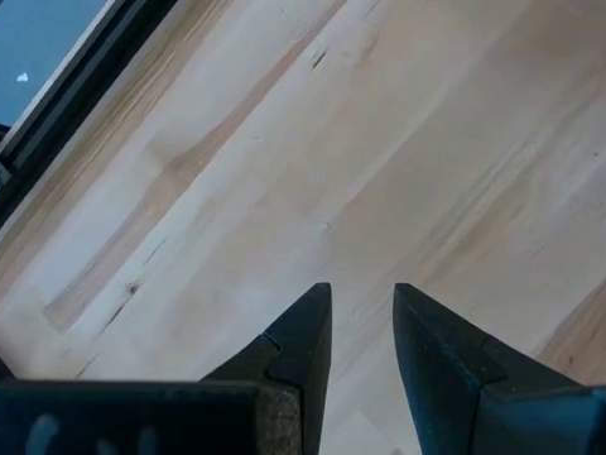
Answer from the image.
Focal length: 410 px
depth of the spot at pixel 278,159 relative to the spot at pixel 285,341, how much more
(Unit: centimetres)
The gap is 19.6 cm.
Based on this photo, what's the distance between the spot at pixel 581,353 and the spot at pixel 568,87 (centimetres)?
Around 15.1 cm, point to point.
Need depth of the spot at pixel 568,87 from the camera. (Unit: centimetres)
Somewhere near 22.3 cm.
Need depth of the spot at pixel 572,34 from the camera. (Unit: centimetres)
Somewhere near 22.3 cm.
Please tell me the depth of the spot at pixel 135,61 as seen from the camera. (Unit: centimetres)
The depth is 29.6 cm.
